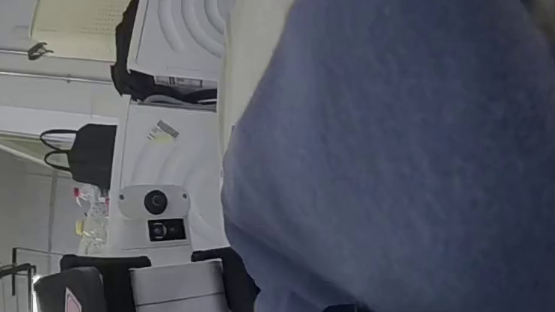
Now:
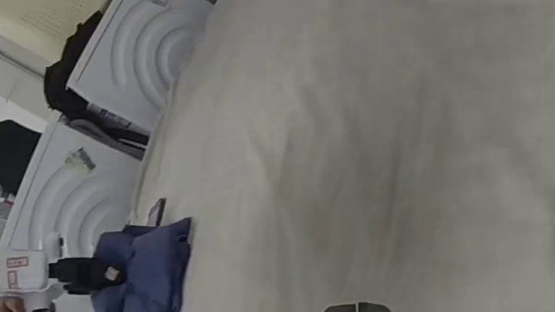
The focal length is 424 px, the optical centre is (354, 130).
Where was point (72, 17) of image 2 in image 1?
[115, 10]
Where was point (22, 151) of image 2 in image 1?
[106, 146]
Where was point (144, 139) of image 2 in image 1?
[216, 90]
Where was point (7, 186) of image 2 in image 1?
[102, 185]
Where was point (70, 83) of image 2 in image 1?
[130, 65]
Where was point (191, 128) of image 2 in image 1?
[239, 47]
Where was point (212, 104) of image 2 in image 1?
[246, 10]
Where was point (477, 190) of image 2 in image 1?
out of view
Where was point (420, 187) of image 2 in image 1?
out of view
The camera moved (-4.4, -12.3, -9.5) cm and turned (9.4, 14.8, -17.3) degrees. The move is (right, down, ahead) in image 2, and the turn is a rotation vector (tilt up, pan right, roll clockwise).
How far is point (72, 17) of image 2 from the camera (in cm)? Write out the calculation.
Same point in image 1: (115, 10)
Lens distortion: too large to triangulate
Depth by eye ≈ 138.4 cm
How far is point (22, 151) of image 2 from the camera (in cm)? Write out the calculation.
Same point in image 1: (106, 146)
Lens distortion: too large to triangulate
Depth by eye ≈ 110.4 cm
